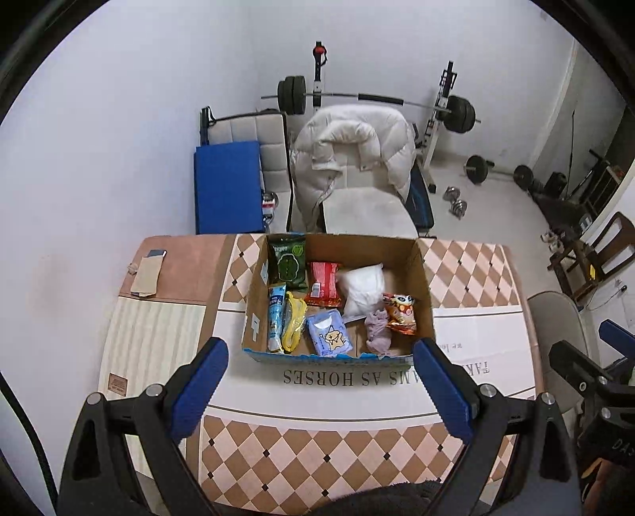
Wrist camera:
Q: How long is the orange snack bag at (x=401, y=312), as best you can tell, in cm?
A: 7.5
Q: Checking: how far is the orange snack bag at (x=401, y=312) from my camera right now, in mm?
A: 420
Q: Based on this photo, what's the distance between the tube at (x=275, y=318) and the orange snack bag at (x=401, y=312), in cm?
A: 24.3
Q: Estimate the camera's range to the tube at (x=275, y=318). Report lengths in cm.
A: 47.4
